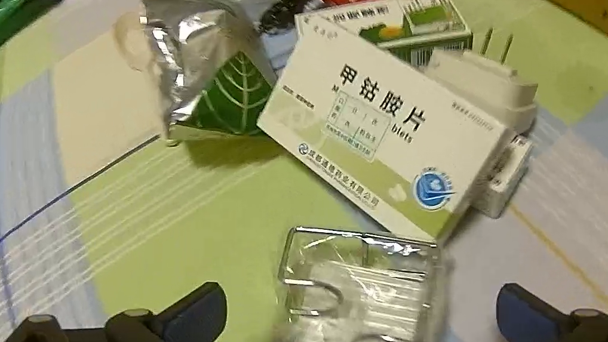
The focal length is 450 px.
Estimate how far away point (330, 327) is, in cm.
20.6
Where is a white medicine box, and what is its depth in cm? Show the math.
Position in the image: (384, 139)
Opposite edges: (338, 191), (412, 67)
Span in pixels = sqrt((412 - 338)^2 + (191 - 67)^2) = 144 px
Physical span: about 7.0 cm
Depth = focal length * physical span / span in pixels = 450 * 7.0 / 144 = 21.9 cm
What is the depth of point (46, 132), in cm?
29.8
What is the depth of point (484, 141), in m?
0.189
